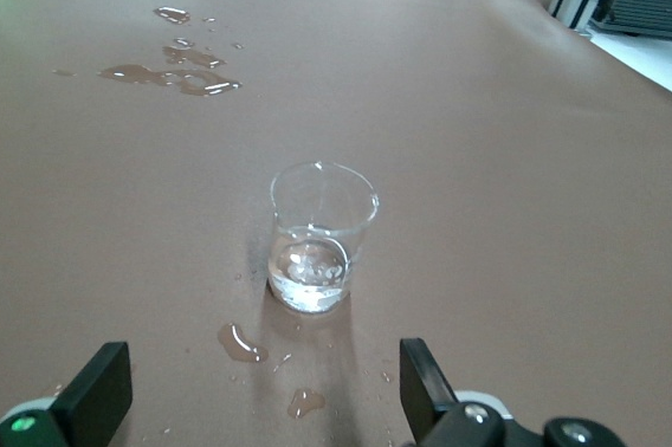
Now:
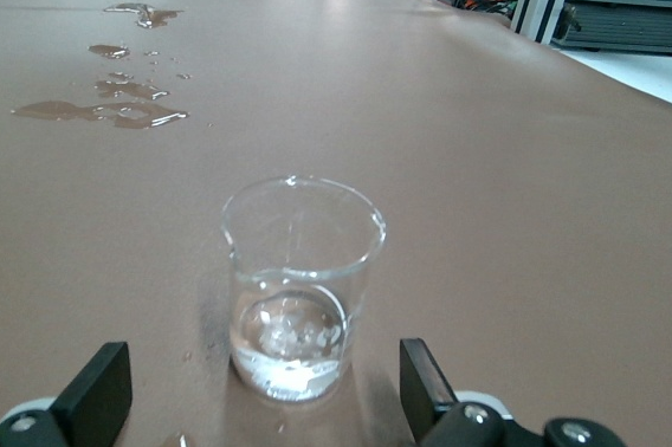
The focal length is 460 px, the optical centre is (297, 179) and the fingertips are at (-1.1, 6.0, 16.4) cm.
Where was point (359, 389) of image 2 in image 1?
[352, 310]
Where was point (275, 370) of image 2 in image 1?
[297, 291]
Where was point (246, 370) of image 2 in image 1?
[277, 289]
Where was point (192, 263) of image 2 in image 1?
[242, 212]
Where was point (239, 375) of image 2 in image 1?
[272, 292]
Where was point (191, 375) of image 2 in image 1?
[240, 289]
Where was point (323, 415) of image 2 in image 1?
[326, 323]
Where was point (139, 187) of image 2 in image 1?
[201, 148]
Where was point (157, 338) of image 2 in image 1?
[217, 264]
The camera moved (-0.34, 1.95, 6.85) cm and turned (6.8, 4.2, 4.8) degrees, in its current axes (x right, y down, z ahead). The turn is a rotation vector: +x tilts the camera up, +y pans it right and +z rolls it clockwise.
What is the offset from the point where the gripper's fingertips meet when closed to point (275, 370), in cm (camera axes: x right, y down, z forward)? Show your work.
Same point in image 1: (297, 291)
Lens distortion: small
With the camera's turn undone = (297, 291) rotated by (-6.8, -4.2, -4.8) degrees = (275, 352)
Shift in y = 352 - 370 = -18 px
Pixels from centre = 352 - 179 = 173 px
Depth = (focal length * move down - pixels from centre * move ahead) / shift = (460 * 1.95 - 173 * 6.85) / (-18) = (897 - 1185.05) / (-18) = -288.05 / (-18) = 16.0 cm
Right of the camera = (x - centre x) * depth / focal length = (275 - 297) * 16.0 / 460 = -0.8 cm
Down from the camera = (y - centre y) * depth / focal length = (370 - 179) * 16.0 / 460 = 6.6 cm
Offset = (right, down, depth) - fingertips = (-0.8, 6.6, 16.0) - (-1.1, 6.0, 16.4) = (0.3, 0.6, -0.4) cm
Would the fingertips close on that exact spot? yes
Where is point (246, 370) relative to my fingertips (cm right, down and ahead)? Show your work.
Same point in image 1: (277, 289)
Lens distortion: small
With the camera's turn undone = (277, 289) rotated by (-6.8, -4.2, -4.8) degrees = (254, 352)
Shift in y = 352 - 370 = -18 px
Pixels from centre = 352 - 179 = 173 px
Depth = (focal length * move down - pixels from centre * move ahead) / shift = (460 * 1.95 - 173 * 6.85) / (-18) = (897 - 1185.05) / (-18) = -288.05 / (-18) = 16.0 cm
Right of the camera = (x - centre x) * depth / focal length = (246 - 297) * 16.0 / 460 = -1.8 cm
Down from the camera = (y - centre y) * depth / focal length = (370 - 179) * 16.0 / 460 = 6.6 cm
Offset = (right, down, depth) - fingertips = (-1.8, 6.6, 16.0) - (-1.1, 6.0, 16.4) = (-0.7, 0.6, -0.4) cm
Would the fingertips close on that exact spot? yes
